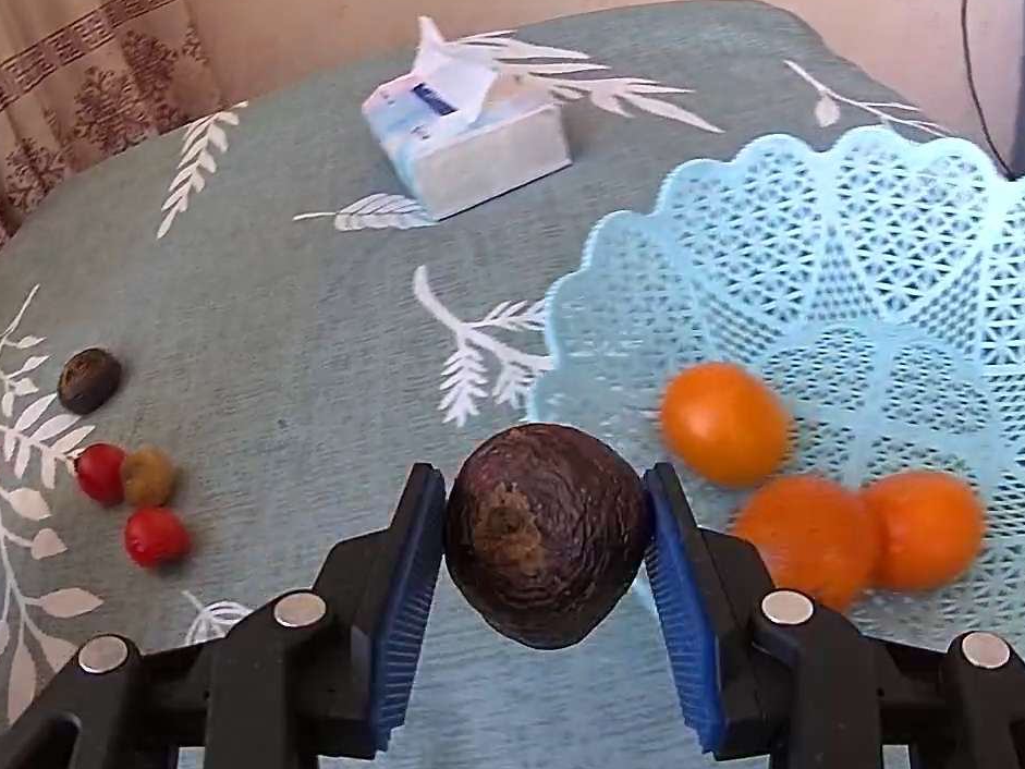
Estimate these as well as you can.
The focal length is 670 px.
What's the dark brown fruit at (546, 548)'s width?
Approx. 0.035 meters.

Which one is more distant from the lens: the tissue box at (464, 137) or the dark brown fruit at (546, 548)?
The tissue box.

